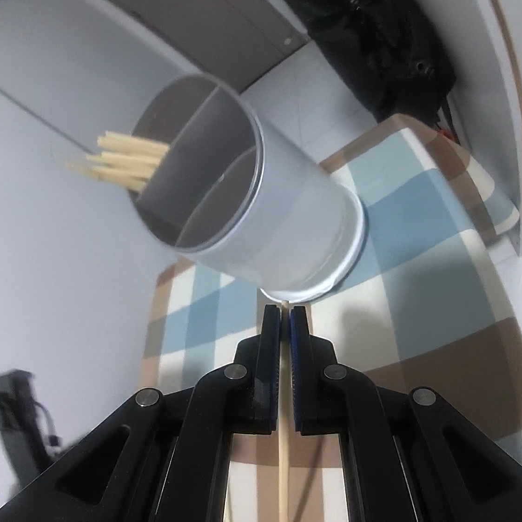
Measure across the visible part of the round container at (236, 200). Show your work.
True size ≈ 9.5 cm
Opposite edges: (189, 258), (288, 141)
Size in pixels = √((288 − 189)² + (258 − 141)²) = 153 px
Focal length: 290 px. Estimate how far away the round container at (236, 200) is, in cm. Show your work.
Distance = focal length × true size / size in pixels = 290 × 9.5 / 153 = 18.0 cm
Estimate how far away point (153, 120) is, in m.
0.199
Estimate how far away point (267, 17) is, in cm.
179.1
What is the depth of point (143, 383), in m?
0.342
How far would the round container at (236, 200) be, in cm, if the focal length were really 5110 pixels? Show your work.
Distance = focal length × true size / size in pixels = 5110 × 9.5 / 153 = 317.3 cm
